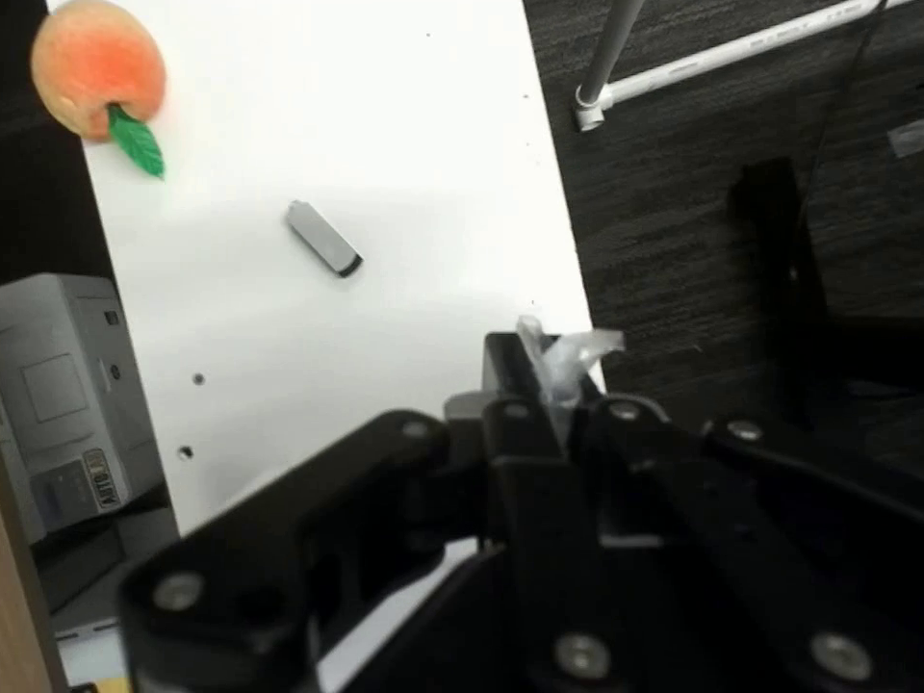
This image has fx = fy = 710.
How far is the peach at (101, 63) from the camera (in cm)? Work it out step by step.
Physical span ≈ 7.1 cm
Endpoints: (40, 94), (151, 38)
Span in the image = √((151 - 40)² + (94 - 38)²) = 124 px
Distance = focal length · physical span / span in the image = 710 · 7.1 / 124 = 40.7 cm
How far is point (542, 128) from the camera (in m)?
0.439
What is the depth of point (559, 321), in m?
0.447
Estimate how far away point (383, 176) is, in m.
0.450
